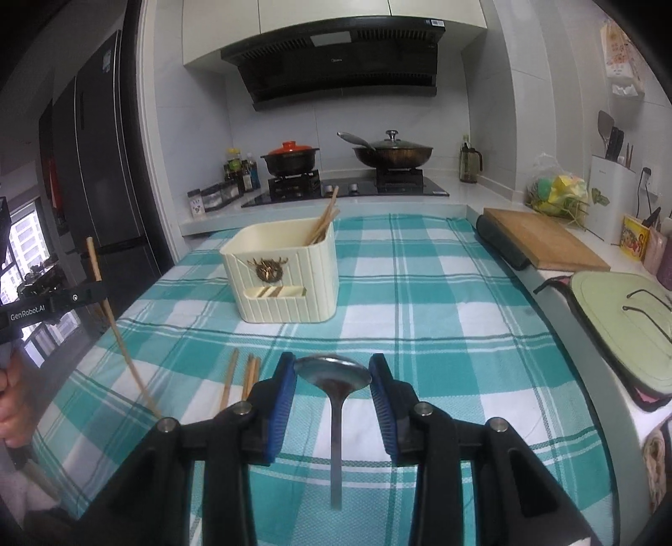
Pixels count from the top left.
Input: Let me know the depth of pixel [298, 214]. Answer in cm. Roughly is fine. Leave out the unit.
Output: 78
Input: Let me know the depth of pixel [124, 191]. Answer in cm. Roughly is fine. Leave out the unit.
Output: 74
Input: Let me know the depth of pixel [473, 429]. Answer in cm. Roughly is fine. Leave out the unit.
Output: 7
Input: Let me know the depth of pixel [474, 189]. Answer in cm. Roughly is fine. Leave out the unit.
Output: 88
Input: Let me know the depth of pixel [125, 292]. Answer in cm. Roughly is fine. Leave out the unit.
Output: 103
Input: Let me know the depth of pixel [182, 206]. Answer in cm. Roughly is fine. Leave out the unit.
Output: 86
